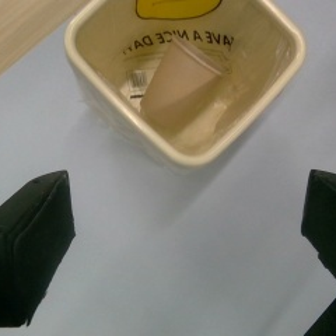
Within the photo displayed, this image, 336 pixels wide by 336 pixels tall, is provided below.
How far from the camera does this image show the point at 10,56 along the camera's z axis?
0.395m

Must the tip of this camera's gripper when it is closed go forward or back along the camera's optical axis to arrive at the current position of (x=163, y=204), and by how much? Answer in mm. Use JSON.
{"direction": "forward", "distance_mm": 264}

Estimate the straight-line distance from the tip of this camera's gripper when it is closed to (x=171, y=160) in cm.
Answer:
12.5

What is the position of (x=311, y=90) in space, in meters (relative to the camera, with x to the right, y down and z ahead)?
(0.193, -0.105, 0.415)

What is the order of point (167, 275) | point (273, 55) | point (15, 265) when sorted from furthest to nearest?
point (167, 275) > point (273, 55) > point (15, 265)

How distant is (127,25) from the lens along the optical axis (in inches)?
12.29

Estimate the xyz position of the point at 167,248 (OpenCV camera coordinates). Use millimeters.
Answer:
(-1, 99, 373)

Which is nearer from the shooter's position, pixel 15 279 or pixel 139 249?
pixel 15 279

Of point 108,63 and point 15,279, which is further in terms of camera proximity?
point 108,63

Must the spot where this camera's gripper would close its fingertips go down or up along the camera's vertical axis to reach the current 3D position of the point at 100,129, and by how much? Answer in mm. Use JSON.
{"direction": "up", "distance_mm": 55}

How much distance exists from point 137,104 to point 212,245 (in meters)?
0.199

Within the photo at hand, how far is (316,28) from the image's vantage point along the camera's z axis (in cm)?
42.3

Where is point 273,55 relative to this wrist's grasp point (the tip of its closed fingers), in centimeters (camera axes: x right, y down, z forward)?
(9.4, -11.4, 17.5)

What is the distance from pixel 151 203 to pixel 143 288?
0.338ft

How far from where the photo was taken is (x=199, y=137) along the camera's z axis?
15.25 inches

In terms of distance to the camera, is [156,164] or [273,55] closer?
[273,55]

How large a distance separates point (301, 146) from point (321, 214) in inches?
13.70

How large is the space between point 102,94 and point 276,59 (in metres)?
0.165

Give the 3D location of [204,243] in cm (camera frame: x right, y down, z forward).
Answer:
(4.6, 9.3, 37.9)

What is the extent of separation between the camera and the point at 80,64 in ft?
0.760

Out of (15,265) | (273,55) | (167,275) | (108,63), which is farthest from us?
(167,275)

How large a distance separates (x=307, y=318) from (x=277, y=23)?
34.7 cm

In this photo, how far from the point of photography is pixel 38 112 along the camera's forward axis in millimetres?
369

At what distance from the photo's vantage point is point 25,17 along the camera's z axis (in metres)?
0.401

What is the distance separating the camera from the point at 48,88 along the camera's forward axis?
37.3cm

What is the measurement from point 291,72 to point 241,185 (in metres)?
0.172

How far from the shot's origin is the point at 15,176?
0.359m
